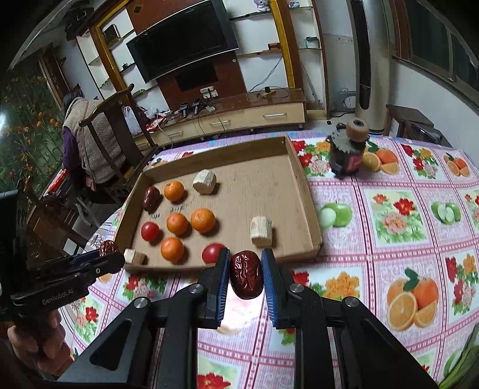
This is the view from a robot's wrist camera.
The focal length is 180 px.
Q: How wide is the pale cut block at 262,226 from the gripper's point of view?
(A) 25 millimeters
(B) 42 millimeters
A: (A)
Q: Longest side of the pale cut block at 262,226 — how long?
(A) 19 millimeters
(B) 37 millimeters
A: (B)
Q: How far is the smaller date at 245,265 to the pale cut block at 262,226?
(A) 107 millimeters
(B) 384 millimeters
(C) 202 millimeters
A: (A)
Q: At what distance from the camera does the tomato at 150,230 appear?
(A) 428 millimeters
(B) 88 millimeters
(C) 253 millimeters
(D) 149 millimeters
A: (C)
